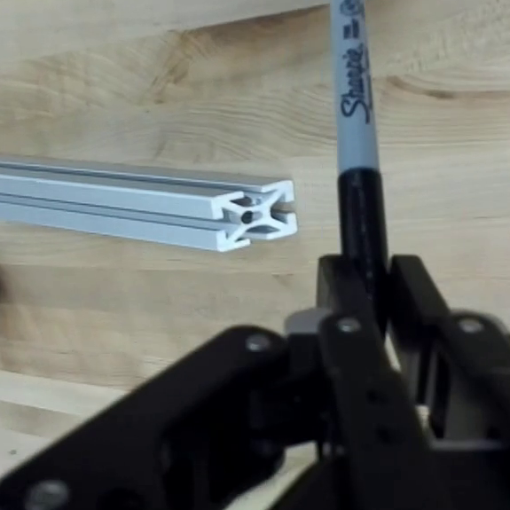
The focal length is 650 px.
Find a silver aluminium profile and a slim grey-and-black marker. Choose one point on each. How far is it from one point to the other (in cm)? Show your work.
Silver aluminium profile: pixel (202, 210), depth ≈ 39.8 cm
Slim grey-and-black marker: pixel (360, 179), depth ≈ 17.8 cm
Gap across the image ≈ 6.1 cm
Depth gap = 39.8 - 17.8 = 22.0 cm
Straight-line distance = sqrt(gap across the image^2 + depth gap^2) = sqrt(6.1^2 + 22.0^2) = 22.8 cm
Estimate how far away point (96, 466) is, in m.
0.089
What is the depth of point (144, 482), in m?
0.088
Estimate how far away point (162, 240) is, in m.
0.426
